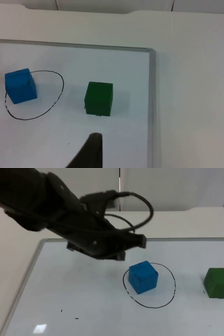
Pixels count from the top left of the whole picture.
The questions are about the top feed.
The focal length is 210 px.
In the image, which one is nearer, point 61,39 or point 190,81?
point 190,81

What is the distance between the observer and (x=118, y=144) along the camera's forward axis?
38.7cm

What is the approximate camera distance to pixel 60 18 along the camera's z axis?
0.687 metres

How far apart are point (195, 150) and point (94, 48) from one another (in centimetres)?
35.6

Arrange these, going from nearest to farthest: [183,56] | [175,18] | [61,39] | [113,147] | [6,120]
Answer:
1. [113,147]
2. [6,120]
3. [183,56]
4. [61,39]
5. [175,18]

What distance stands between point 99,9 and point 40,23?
0.205 m

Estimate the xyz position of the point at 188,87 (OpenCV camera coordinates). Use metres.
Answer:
(0.170, -0.005, 0.476)

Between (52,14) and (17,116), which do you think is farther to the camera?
(52,14)

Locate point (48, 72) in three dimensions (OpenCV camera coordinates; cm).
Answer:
(-15.2, -4.2, 52.0)

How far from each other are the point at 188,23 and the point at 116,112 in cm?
39.7

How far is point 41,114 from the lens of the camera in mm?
436

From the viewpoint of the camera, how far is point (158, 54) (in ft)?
1.821

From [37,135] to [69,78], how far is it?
0.157m

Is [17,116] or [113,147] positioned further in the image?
[17,116]

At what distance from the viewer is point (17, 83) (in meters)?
0.428

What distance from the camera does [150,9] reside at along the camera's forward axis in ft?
2.348

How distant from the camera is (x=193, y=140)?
39.0 cm

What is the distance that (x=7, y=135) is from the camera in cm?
40.7

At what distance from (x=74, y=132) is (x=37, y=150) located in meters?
0.071

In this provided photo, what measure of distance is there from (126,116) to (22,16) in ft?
1.678

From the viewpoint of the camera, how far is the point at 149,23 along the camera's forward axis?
0.654 m

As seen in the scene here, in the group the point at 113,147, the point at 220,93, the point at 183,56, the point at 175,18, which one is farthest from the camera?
the point at 175,18

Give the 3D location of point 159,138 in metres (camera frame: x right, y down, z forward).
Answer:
(0.088, 0.090, 0.393)
